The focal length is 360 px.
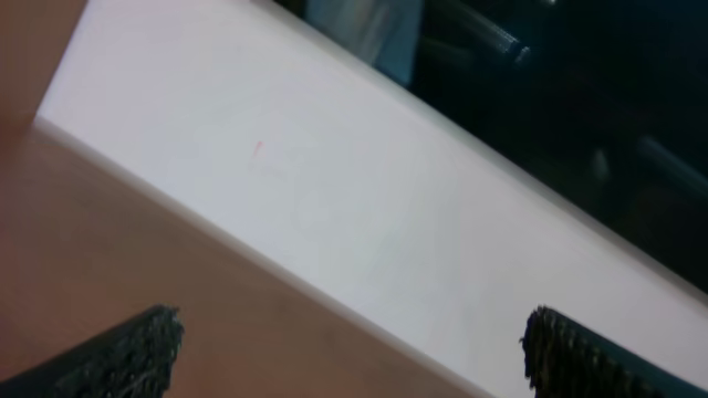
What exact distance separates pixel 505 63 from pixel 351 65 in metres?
0.252

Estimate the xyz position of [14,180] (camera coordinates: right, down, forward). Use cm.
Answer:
(-42.3, -2.3, 44.0)

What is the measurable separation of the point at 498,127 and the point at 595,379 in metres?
0.589

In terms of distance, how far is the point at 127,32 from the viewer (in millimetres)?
557

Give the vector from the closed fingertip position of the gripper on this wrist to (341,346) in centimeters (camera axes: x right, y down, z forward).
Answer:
(-2.2, 18.7, 44.2)

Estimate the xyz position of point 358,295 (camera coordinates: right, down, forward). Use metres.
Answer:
(0.004, 0.172, 0.642)

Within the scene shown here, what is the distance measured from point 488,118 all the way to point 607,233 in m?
0.296

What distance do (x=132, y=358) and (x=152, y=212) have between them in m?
0.554

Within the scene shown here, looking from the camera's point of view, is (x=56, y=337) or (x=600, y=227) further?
(x=600, y=227)

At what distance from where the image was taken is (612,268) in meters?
0.637

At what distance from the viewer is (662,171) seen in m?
0.619

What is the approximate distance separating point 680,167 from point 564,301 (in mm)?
306

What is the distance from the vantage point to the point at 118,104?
580 mm

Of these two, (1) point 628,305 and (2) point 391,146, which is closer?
(2) point 391,146

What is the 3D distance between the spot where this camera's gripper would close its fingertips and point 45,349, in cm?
33.1

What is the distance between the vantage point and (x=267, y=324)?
1.592 ft

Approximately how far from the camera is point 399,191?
60.5 cm

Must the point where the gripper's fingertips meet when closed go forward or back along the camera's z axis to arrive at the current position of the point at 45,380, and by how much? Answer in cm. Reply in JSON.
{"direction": "back", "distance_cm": 3.7}

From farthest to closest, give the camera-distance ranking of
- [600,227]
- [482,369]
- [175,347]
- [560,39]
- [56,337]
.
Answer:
[482,369], [600,227], [560,39], [56,337], [175,347]

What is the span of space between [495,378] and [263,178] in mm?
568

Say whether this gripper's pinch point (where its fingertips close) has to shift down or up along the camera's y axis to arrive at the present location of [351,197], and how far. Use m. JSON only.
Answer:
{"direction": "up", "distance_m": 0.037}

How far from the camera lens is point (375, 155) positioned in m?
0.593

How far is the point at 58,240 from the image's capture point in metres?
0.397

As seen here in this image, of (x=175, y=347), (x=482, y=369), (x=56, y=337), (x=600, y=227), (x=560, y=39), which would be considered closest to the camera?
(x=175, y=347)

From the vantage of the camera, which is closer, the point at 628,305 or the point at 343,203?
the point at 343,203

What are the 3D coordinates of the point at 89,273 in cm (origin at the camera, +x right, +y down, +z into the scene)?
(-28.8, 8.0, 38.3)

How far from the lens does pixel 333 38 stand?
22.76 inches
